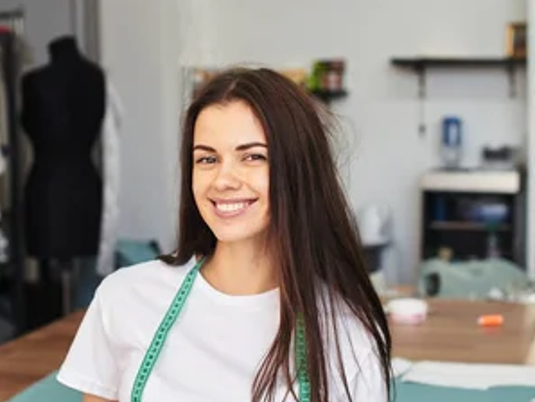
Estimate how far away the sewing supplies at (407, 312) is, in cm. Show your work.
Opposite edges: (386, 310), (427, 310)
Actual size ≈ 11.5 cm
Size in the image = 427 - 386 = 41 px
Focal length ≈ 1280 px
Depth = focal length * actual size / size in the image = 1280 * 11.5 / 41 = 359.0 cm
